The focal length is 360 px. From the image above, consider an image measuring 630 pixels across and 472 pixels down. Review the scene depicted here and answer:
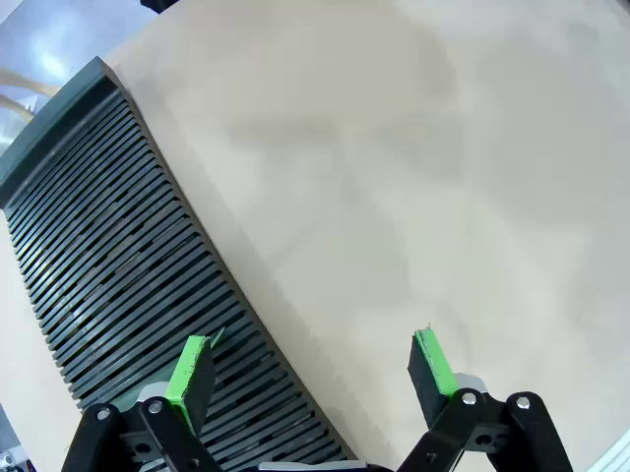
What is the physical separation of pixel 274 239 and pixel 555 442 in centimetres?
21.1

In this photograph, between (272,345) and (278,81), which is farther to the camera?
(278,81)

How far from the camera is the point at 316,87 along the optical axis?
0.263m

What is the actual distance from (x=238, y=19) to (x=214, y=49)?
4.0cm

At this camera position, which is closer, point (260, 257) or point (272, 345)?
point (272, 345)

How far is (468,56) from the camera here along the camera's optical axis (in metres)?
0.254

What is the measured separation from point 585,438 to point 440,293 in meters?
0.194

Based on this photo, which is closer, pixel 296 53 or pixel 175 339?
pixel 175 339

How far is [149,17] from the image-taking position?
139.9 centimetres

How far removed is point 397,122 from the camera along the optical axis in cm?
25.3

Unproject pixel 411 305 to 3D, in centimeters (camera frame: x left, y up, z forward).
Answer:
(-6.7, -4.4, 23.6)

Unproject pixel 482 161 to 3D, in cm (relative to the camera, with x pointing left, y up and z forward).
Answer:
(-12.6, 6.0, 24.3)

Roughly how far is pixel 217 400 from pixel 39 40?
8.348 ft

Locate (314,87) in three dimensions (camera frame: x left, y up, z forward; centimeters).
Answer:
(0.0, 12.2, 26.4)

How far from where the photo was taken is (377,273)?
24.1 cm

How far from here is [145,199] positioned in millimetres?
244

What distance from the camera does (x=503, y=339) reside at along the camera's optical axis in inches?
8.88

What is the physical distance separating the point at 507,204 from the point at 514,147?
48 millimetres

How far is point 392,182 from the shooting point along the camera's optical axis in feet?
0.814

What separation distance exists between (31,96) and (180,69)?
1.839 metres

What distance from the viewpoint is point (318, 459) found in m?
0.208
